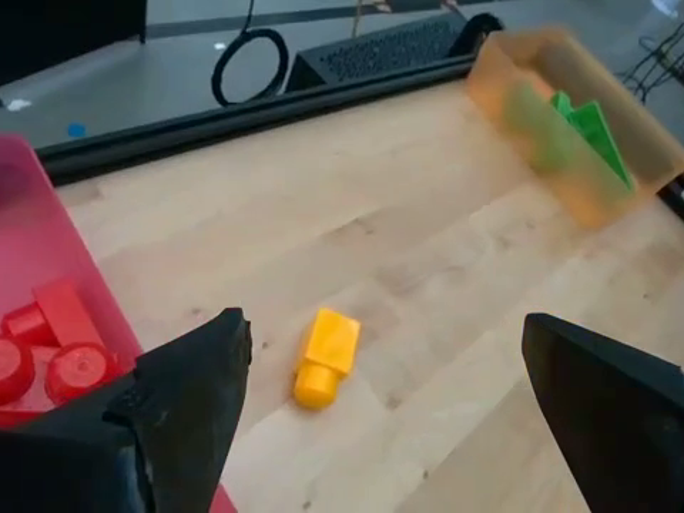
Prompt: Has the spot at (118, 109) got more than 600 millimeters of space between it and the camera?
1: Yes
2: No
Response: 1

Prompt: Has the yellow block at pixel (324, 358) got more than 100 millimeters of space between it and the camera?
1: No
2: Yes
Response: 2

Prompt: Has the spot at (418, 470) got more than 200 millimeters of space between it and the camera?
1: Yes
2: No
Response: 1

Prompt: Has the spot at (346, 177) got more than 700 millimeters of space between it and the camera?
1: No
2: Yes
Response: 1

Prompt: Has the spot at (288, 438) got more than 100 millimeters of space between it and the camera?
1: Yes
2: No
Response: 1

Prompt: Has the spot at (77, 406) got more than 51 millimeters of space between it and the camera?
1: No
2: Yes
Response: 2

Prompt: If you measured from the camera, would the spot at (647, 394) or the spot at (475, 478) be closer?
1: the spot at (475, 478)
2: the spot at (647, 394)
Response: 2

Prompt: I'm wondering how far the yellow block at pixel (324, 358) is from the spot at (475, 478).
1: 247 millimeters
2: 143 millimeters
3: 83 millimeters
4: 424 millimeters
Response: 2

